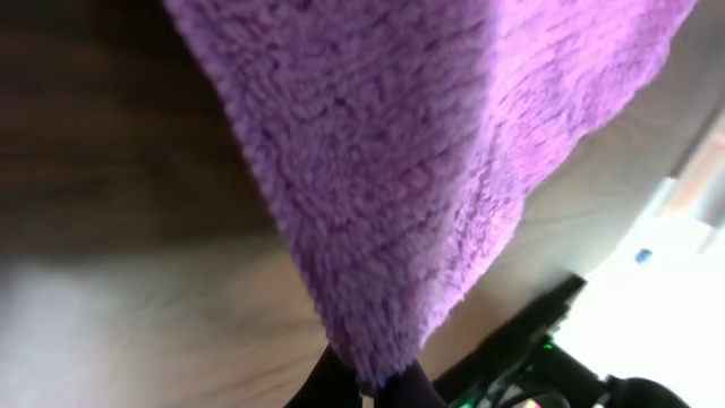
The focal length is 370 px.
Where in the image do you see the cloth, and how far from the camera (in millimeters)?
(431, 147), 88 millimeters

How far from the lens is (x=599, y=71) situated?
0.604 feet

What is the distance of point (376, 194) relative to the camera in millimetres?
84

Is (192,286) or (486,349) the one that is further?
(486,349)

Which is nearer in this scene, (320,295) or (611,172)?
(320,295)

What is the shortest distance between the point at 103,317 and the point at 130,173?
0.035 meters

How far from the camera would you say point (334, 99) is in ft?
0.255

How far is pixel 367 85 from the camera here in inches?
3.15

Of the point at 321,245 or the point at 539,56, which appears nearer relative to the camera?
the point at 321,245

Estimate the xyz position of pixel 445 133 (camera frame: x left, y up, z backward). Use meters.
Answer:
(-0.019, 0.017, -0.089)

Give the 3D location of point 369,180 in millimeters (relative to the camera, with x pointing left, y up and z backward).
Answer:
(-1, 5, -83)

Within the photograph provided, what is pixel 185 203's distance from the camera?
78 millimetres

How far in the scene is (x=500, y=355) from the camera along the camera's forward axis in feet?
1.118

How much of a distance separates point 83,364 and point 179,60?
0.069 m

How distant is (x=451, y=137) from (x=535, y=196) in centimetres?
16.5

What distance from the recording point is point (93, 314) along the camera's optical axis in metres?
0.076

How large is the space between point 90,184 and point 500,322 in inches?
13.97

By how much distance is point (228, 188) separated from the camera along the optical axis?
0.083m
